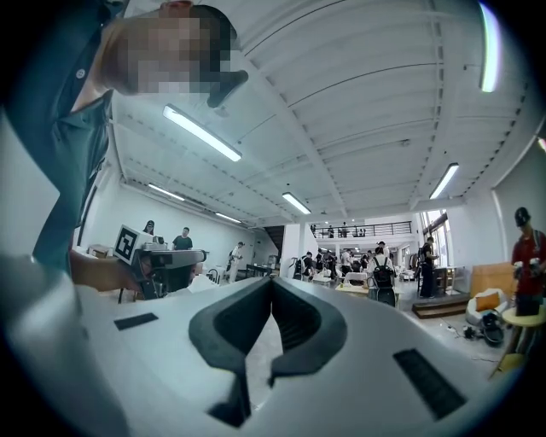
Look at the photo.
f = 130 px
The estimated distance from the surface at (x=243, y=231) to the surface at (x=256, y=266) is 6 ft.
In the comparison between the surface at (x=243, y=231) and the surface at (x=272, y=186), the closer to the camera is the surface at (x=272, y=186).
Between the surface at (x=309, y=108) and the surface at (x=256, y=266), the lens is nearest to the surface at (x=309, y=108).
